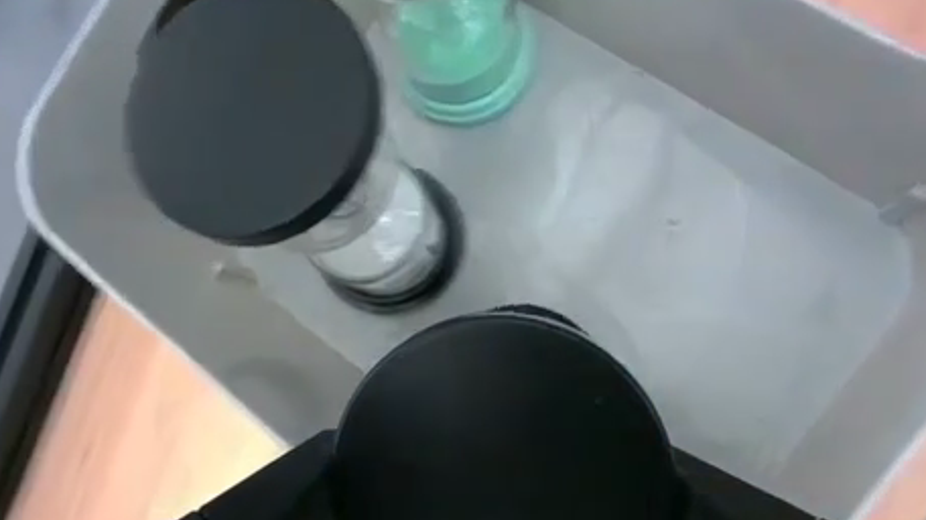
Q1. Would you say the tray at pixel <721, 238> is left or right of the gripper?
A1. right

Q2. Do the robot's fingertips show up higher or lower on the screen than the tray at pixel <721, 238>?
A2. lower

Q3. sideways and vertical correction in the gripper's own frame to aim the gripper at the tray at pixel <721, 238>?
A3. right: 7.4 cm and up: 2.1 cm

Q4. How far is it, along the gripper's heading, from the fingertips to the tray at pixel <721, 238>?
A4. 8.8 cm

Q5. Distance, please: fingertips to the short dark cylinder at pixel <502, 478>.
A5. 2.1 cm

